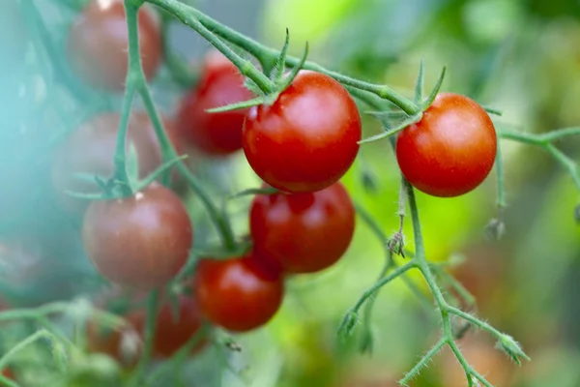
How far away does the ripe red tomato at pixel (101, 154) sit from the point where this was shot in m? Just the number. 0.33
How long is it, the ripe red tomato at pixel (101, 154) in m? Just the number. 0.03
